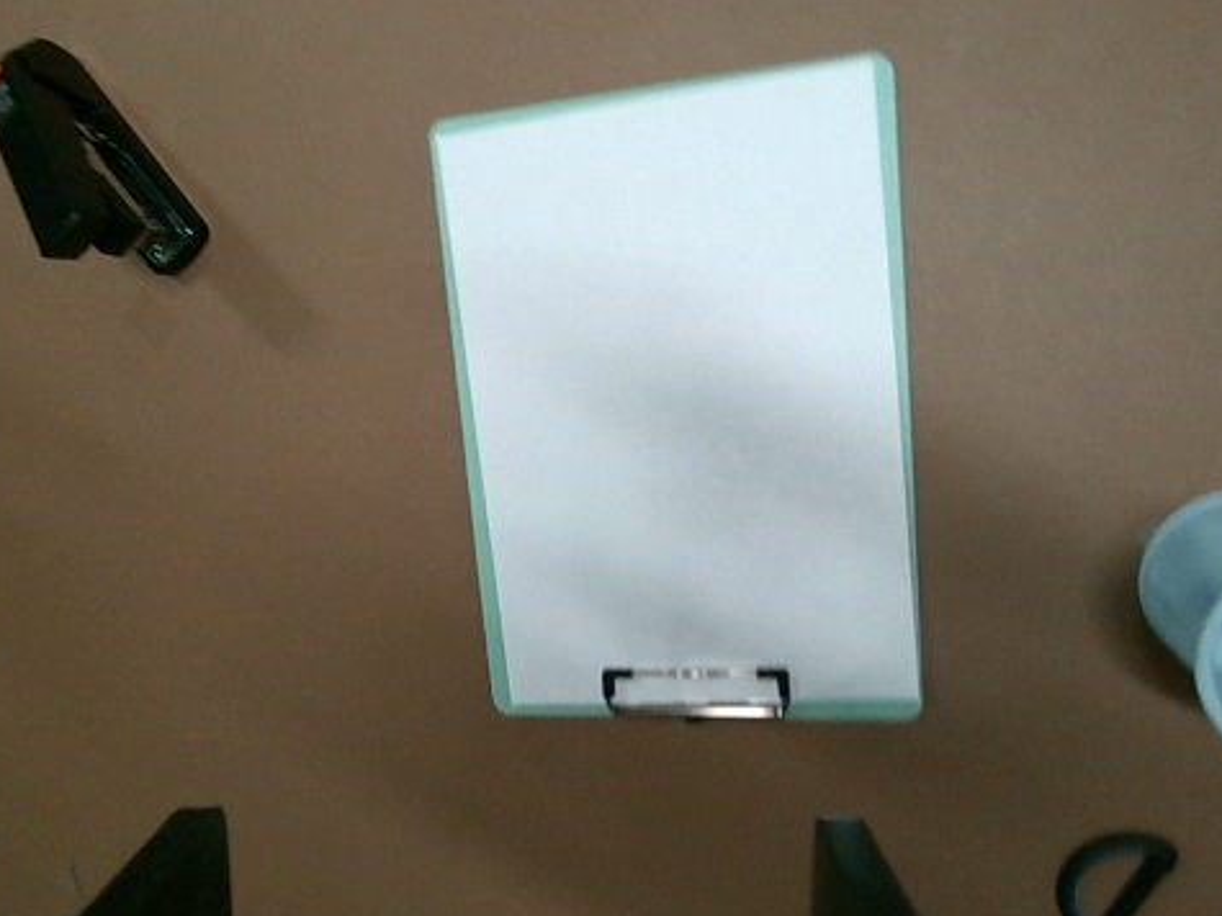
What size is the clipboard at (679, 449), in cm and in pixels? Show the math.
True span: about 30.7 cm
Opposite edges: (661, 86), (693, 715)
Span in pixels = sqrt((693 - 661)^2 + (715 - 86)^2) = 630 px
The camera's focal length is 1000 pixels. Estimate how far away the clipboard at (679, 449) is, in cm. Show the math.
Distance = focal length * true span / span in pixels = 1000 * 30.7 / 630 = 48.7 cm
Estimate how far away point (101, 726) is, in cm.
61.7
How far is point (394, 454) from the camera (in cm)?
53.3
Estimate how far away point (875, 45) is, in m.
0.439
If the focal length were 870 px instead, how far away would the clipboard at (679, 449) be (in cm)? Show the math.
Distance = focal length * true span / span in pixels = 870 * 30.7 / 630 = 42.4 cm
